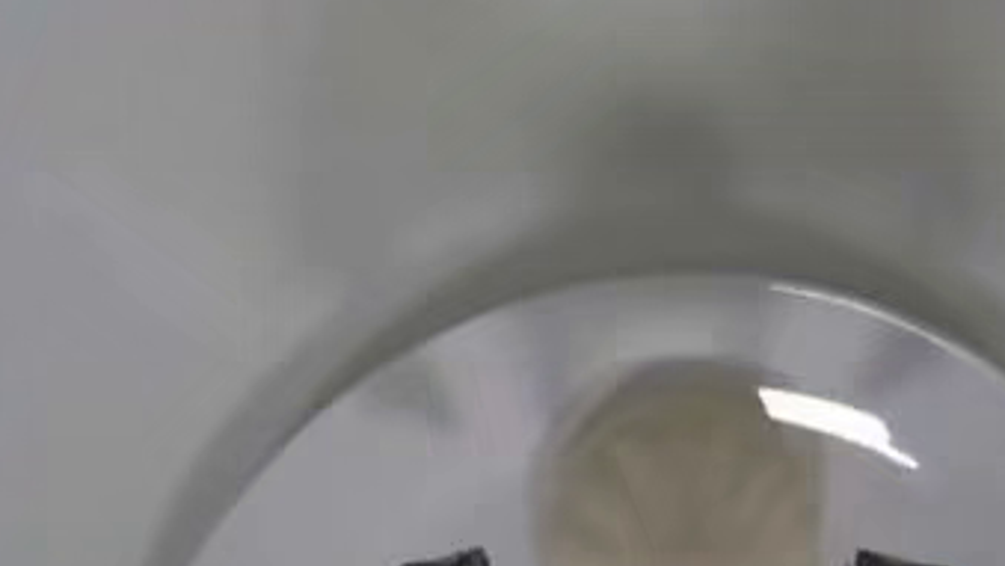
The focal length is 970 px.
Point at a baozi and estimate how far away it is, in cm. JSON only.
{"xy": [683, 505], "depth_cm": 28.0}
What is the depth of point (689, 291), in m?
0.27
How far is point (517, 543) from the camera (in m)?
0.28
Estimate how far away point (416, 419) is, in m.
0.26
